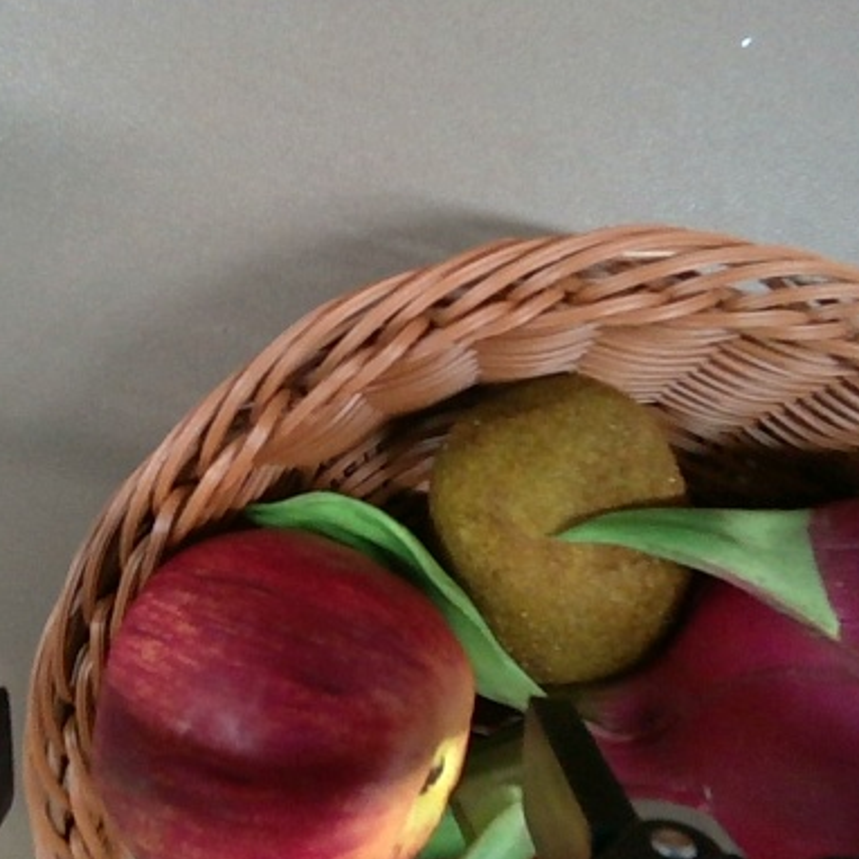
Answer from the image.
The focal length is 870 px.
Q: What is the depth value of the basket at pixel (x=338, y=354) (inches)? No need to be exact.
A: Estimated at 6 in.
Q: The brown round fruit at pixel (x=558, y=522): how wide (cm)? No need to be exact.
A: It measures about 5 cm.
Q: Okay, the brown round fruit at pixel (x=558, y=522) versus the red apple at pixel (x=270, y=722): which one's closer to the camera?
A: The red apple, by the look of it.
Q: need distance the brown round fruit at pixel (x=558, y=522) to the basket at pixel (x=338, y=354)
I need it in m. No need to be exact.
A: roughly 0.06 m
